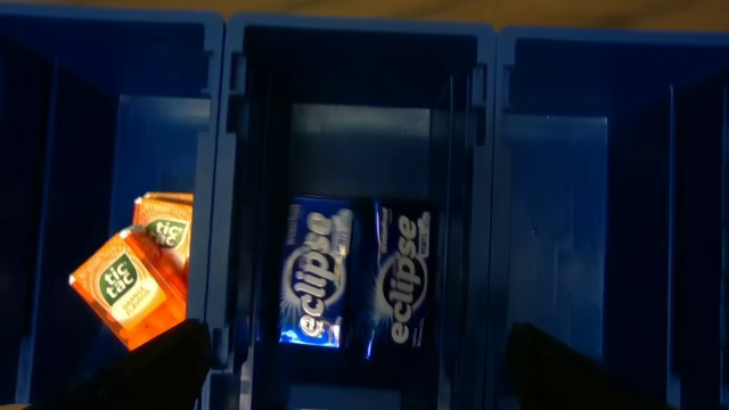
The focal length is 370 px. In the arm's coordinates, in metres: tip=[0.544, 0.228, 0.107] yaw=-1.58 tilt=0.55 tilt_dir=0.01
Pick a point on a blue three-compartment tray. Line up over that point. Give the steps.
Blue three-compartment tray: pixel (548, 129)
Where the gripper would land: (366, 280)
Gap right in the image ≈ 0.103 m
Gap up in the image ≈ 0.085 m
Image right, in the arm's axes = (cos(yaw), sin(yaw)) = (cos(-1.58), sin(-1.58)) = (-0.009, -1.000)
Image up, in the arm's axes = (-sin(yaw), cos(yaw)) = (1.000, -0.009)
Move = gap right * image right + gap up * image up = 0.103 * (-0.009, -1.000) + 0.085 * (1.000, -0.009) = (0.084, -0.104) m
New position = tip + move = (0.544, 0.228) + (0.084, -0.104) = (0.628, 0.124) m
Length of the move = sqrt(0.084^2 + (-0.104)^2) = 0.134 m
Lined up to begin with (within 0.02 m)? 0.134 >= 0.02, so no
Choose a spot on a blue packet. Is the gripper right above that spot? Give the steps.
Blue packet: pixel (317, 245)
Where the gripper would land: (366, 280)
Gap right in the image ≈ -0.024 m
Gap up in the image ≈ 0.016 m
Image right, in the arm's axes = (cos(yaw), sin(yaw)) = (cos(-1.58), sin(-1.58)) = (-0.009, -1.000)
Image up, in the arm's axes = (-sin(yaw), cos(yaw)) = (1.000, -0.009)
Move = gap right * image right + gap up * image up = -0.024 * (-0.009, -1.000) + 0.016 * (1.000, -0.009) = (0.016, 0.024) m
New position = tip + move = (0.544, 0.228) + (0.016, 0.024) = (0.560, 0.252) m
Length of the move = sqrt(0.016^2 + 0.024^2) = 0.029 m
Lined up (within 0.02 m)? 0.029 >= 0.02, so no
